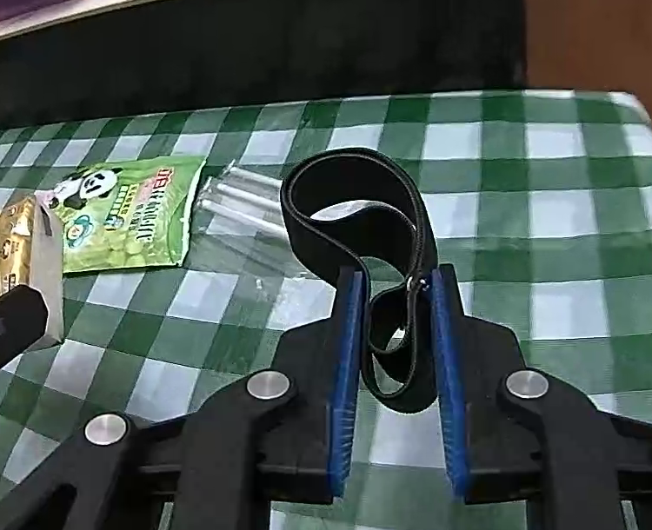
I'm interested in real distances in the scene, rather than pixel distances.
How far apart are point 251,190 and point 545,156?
0.170 metres

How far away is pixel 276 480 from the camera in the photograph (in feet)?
0.232

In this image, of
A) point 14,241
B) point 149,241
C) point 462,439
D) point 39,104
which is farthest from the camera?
point 39,104

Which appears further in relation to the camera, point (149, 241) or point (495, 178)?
point (149, 241)

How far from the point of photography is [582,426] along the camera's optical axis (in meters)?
0.067

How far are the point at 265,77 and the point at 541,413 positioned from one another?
0.330 metres

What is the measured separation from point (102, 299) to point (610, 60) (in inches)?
36.57

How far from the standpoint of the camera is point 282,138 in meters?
0.338

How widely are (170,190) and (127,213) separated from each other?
32 mm

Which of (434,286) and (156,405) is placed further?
(156,405)

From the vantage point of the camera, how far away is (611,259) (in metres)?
0.222

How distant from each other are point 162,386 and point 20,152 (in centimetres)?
30.8

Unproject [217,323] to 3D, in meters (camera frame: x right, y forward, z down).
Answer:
(-0.053, 0.259, 0.030)

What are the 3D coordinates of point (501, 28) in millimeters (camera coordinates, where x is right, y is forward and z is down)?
(105, 287, -141)

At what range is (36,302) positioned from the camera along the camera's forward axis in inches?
6.25

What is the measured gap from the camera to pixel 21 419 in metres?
0.245

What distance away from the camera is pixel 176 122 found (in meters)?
0.380

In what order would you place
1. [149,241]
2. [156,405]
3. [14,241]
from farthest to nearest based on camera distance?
[149,241] → [156,405] → [14,241]

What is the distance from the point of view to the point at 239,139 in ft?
1.148

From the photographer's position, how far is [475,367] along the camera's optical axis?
0.085 meters

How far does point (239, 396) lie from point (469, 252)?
0.188m

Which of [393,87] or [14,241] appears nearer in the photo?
[14,241]

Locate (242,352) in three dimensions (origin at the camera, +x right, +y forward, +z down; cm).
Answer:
(-3.9, 24.5, 4.1)
